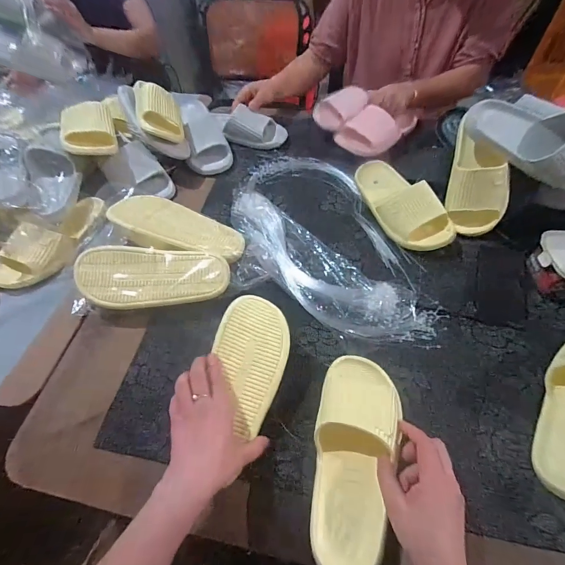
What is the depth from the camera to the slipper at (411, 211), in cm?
65.4
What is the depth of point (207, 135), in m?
0.81
